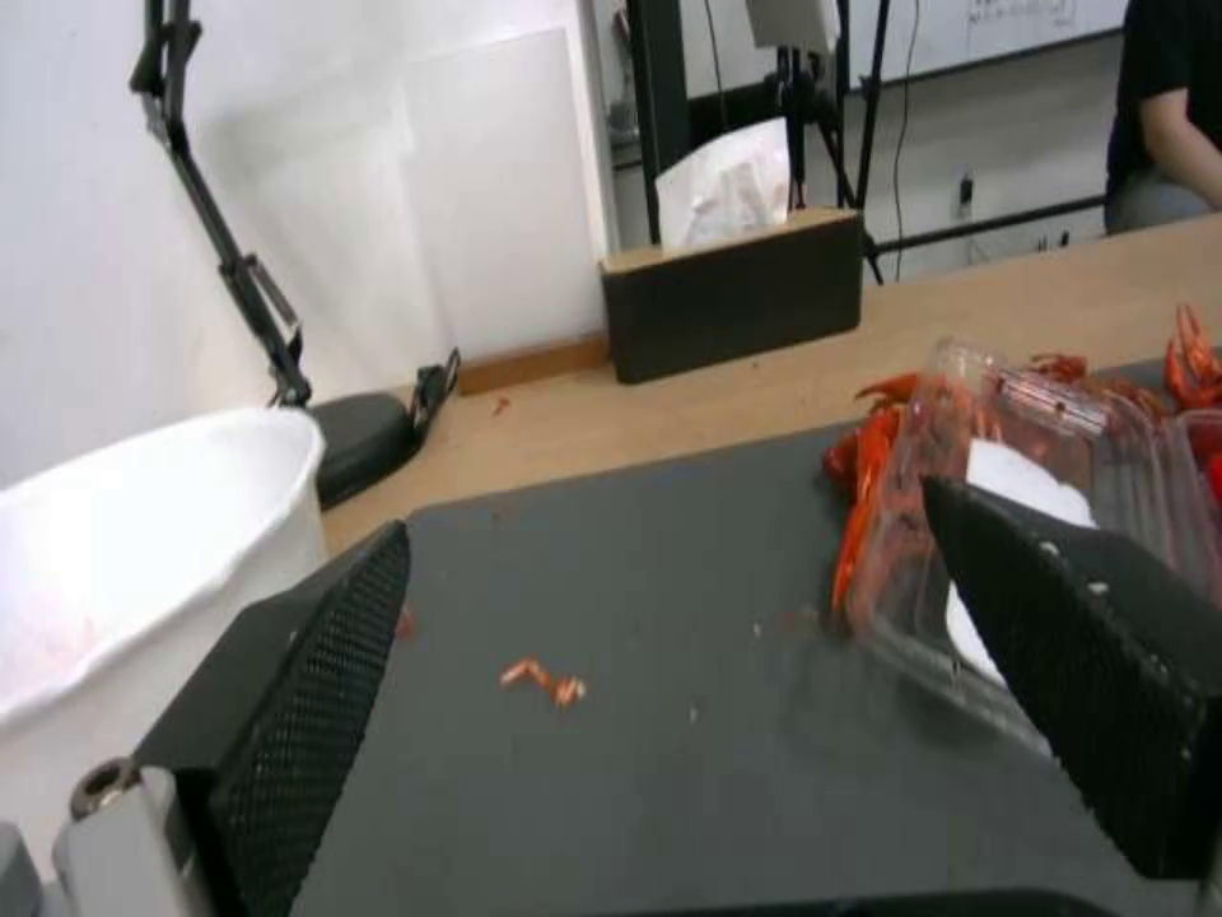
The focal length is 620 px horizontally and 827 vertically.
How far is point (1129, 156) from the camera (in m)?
1.611
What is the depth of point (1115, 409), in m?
0.312
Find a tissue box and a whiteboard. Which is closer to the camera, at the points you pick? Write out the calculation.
Tissue box: pixel (774, 288), depth ≈ 53.9 cm
Whiteboard: pixel (1003, 36), depth ≈ 218.9 cm
Comparison: 53.9 < 218.9
Closer: tissue box
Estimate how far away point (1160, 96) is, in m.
1.494
